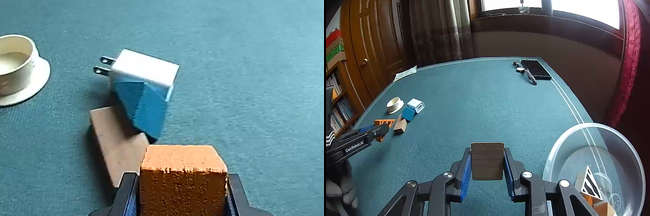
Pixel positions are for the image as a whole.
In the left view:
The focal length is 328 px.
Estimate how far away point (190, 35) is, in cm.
30.2
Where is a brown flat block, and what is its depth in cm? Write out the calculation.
Location: (115, 144)
Opposite edges: (99, 150), (143, 134)
Size in pixels = √((143 - 99)² + (150 - 134)²) = 47 px
Physical size ≈ 2.8 cm
Distance = focal length × physical size / size in pixels = 328 × 2.8 / 47 = 19.5 cm
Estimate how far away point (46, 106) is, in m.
0.217
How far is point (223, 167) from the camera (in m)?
0.106
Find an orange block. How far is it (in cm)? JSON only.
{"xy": [181, 210], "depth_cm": 10.3}
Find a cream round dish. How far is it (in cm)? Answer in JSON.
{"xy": [8, 77], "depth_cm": 20.5}
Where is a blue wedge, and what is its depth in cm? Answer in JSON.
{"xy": [144, 106], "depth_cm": 19.4}
